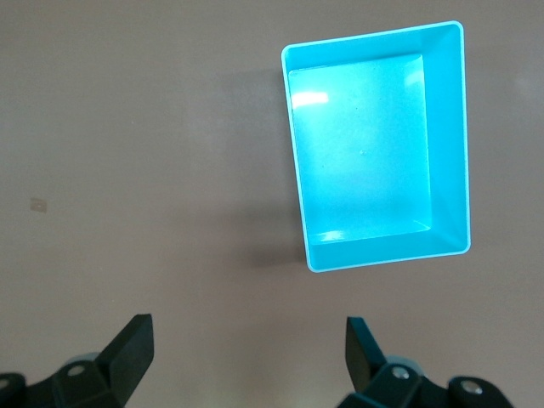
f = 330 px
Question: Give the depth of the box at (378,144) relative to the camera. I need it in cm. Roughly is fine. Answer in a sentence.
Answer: The camera sees the box at (378,144) at a depth of 55 cm.

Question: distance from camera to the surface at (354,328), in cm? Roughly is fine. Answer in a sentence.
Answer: The range from the camera to the surface at (354,328) is 13 cm.

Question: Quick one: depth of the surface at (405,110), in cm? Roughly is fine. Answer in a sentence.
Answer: In this image, the depth of the surface at (405,110) is roughly 54 cm.

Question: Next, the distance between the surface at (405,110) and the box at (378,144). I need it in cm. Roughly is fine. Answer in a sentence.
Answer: Going straight from the surface at (405,110) to the box at (378,144) covers 7 cm.

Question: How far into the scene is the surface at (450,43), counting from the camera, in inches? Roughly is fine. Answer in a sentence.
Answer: From the lens, the surface at (450,43) is about 18 in away.

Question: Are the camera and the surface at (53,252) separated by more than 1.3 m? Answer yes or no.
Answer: no

